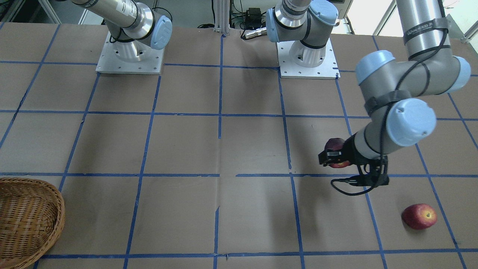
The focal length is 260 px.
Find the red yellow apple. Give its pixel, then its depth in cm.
(417, 216), 75.8 cm
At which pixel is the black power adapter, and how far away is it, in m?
(253, 15), 2.223 m
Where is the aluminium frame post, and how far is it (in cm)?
(222, 7), 108.5 cm
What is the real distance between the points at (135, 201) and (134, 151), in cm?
17.5
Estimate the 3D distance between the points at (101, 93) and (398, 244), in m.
1.131
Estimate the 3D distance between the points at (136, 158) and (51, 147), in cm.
29.0
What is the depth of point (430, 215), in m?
0.756
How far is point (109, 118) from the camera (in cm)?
94.1
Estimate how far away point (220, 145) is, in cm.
90.6
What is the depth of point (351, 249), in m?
0.757
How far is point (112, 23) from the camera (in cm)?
76.1
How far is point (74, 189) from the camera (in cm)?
80.6
